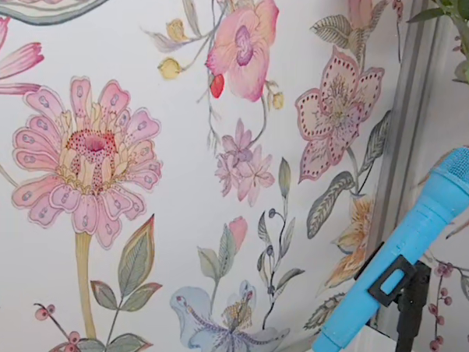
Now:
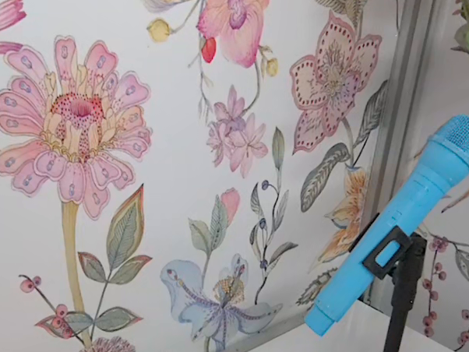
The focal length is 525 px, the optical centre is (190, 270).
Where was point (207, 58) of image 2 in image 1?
[215, 94]
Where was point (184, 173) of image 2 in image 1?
[193, 203]
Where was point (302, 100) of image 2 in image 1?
[308, 131]
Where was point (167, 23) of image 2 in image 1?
[177, 62]
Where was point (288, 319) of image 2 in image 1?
[295, 344]
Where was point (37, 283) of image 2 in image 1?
[51, 310]
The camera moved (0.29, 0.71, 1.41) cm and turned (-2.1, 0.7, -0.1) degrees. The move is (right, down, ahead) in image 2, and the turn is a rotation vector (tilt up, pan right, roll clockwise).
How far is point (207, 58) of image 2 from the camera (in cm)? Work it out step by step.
Match in image 1: (215, 94)
Lens distortion: small, but non-square pixels can throw off triangulation
Estimated depth ≈ 51.8 cm
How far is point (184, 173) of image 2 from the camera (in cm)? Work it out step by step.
Match in image 1: (193, 203)
Lens distortion: small, but non-square pixels can throw off triangulation
Estimated depth ≈ 55.1 cm
